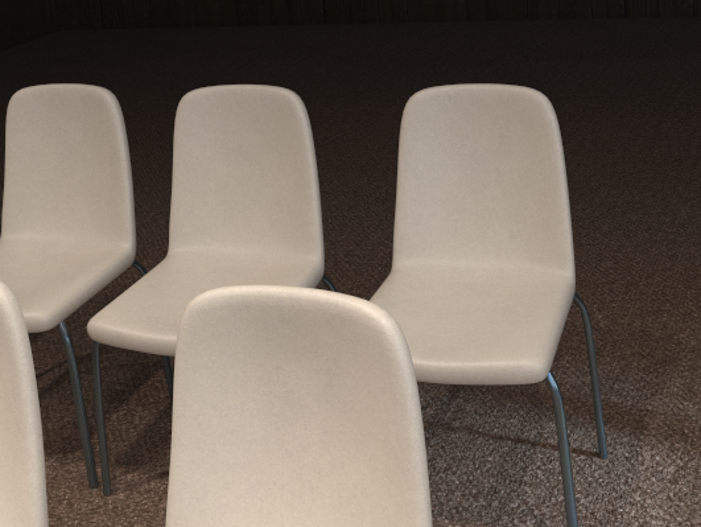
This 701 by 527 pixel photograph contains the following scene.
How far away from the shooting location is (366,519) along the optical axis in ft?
5.74

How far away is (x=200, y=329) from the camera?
5.78 ft

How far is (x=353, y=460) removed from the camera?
1.75 metres

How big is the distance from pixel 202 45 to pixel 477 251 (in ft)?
18.2

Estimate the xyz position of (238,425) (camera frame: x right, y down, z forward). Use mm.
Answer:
(-170, 239, 1811)

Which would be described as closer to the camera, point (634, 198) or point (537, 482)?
point (537, 482)

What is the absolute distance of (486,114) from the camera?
2.72 meters

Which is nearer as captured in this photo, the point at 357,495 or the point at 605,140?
the point at 357,495

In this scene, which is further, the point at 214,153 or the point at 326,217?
the point at 326,217

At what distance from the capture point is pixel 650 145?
502cm

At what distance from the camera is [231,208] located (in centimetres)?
302

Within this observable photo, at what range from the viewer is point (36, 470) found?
1904 millimetres

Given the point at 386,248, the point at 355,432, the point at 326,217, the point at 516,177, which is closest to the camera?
the point at 355,432

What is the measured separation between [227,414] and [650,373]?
1746mm

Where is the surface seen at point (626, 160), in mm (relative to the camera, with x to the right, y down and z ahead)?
(1148, -430, 4871)

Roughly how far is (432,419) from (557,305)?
675mm

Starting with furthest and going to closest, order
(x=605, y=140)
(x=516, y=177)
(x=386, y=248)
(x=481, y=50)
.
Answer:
1. (x=481, y=50)
2. (x=605, y=140)
3. (x=386, y=248)
4. (x=516, y=177)

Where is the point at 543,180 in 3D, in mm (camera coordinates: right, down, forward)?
(443, -192, 2693)

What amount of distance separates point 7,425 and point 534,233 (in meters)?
1.31

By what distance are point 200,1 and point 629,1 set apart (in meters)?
3.18

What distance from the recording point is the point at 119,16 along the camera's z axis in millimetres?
8887

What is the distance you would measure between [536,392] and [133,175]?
2684 millimetres

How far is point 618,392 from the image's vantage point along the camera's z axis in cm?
317
